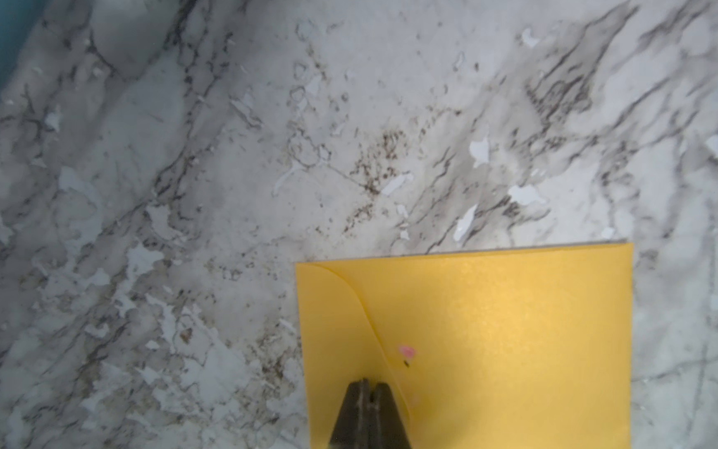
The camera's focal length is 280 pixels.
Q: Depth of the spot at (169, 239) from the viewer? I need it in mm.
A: 95 millimeters
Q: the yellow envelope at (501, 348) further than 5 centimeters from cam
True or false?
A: true
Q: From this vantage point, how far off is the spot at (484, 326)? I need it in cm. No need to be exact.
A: 9 centimeters
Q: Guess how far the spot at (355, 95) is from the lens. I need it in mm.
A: 88 millimeters
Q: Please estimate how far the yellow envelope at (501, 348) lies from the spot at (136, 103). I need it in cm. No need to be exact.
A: 14 centimeters
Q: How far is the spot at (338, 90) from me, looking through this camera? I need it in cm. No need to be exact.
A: 9 centimeters
